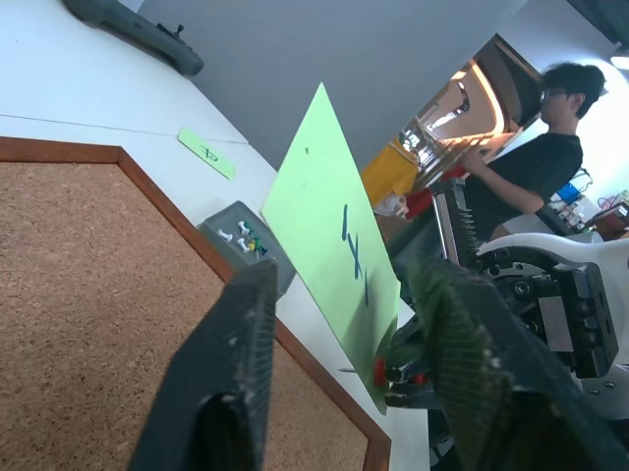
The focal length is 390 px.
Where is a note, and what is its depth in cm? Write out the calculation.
Position in the image: (187, 137)
Edge pixels: (180, 132), (233, 174)
Span in pixels = √((233 − 180)² + (174 − 132)²) = 68 px
True span ≈ 7.7 cm
Distance from the camera = focal length × true span ÷ span in pixels = 390 × 7.7 ÷ 68 = 44.2 cm
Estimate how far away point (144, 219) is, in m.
0.255
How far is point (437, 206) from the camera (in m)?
0.167
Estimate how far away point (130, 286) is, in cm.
20.3
